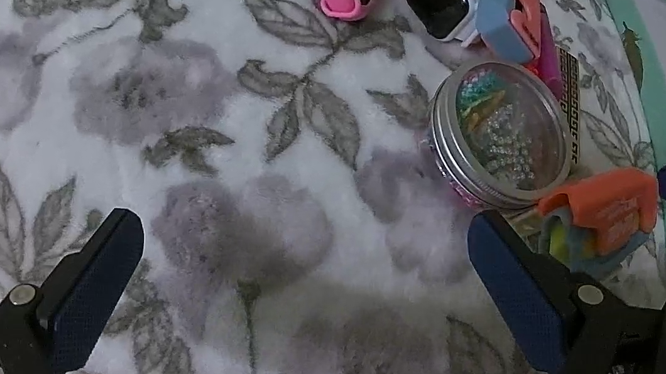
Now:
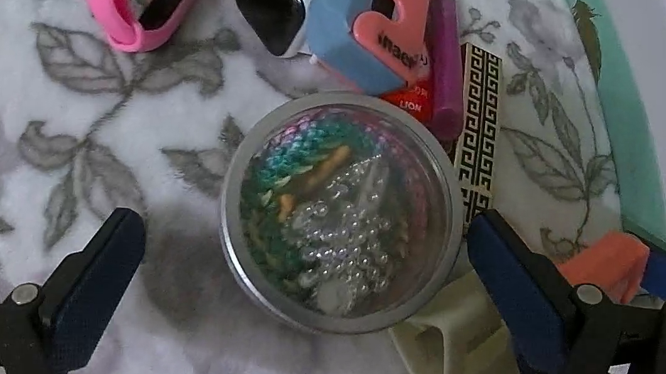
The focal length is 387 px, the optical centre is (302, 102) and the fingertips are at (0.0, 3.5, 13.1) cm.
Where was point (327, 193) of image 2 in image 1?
[497, 116]
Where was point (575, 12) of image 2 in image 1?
[623, 37]
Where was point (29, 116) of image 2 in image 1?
[247, 56]
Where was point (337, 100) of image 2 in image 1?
[498, 61]
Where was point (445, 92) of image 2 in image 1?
[551, 71]
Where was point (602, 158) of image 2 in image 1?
[644, 144]
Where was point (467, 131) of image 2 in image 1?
[562, 101]
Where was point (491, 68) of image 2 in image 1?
[572, 65]
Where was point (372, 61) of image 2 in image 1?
[518, 39]
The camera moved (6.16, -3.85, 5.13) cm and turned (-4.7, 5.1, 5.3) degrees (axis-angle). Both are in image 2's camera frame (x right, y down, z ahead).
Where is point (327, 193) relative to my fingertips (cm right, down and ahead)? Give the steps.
In image 1: (497, 116)
Lens distortion: too large to triangulate
Depth: about 10.3 cm
Right of the camera = (x - centre x) * depth / focal length = (327 - 302) * 10.3 / 387 = 0.7 cm
Down from the camera = (y - centre y) * depth / focal length = (193 - 102) * 10.3 / 387 = 2.4 cm
From the fingertips = (right, down, depth) - fingertips = (0.7, 2.4, 10.3) - (0.0, 3.5, 13.1) = (0.7, -1.1, -2.8) cm
Is that point where the fingertips would close? maybe
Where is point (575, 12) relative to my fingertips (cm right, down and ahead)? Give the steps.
In image 1: (623, 37)
Lens distortion: too large to triangulate
Depth: about 19.9 cm
Right of the camera: about 17.6 cm
Down from the camera: about -5.8 cm
From the fingertips = (right, down, depth) - fingertips = (17.6, -5.8, 19.9) - (0.0, 3.5, 13.1) = (17.6, -9.3, 6.8) cm
Is that point where the fingertips would close? no
